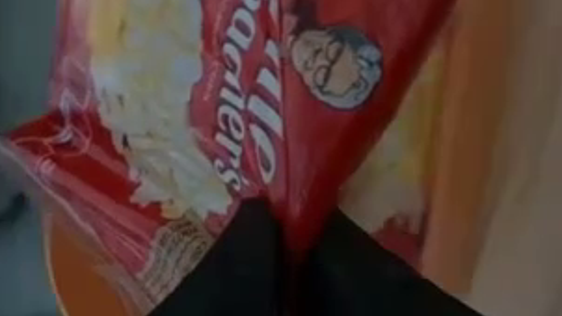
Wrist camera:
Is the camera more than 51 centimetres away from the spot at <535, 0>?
no
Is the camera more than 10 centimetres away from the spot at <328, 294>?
no
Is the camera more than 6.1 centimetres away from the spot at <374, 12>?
yes
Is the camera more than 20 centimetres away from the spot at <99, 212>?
no
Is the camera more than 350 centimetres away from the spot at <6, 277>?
no
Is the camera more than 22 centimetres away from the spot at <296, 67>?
no
